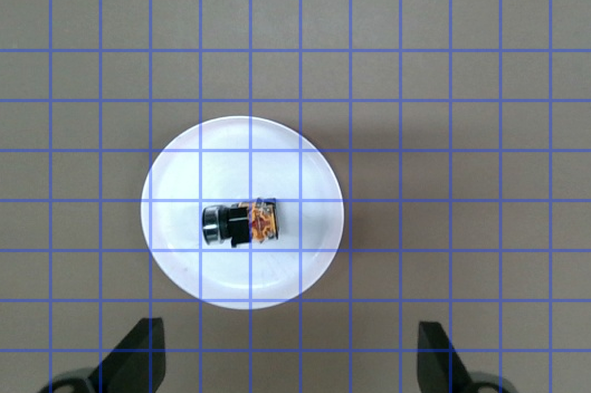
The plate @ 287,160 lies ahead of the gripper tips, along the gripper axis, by 24.5 cm.
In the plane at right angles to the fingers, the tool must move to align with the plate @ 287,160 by 2.0 cm to the left and 4.5 cm up.
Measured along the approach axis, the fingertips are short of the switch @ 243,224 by 22.1 cm.
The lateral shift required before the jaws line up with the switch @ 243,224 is 5.8 cm to the left.
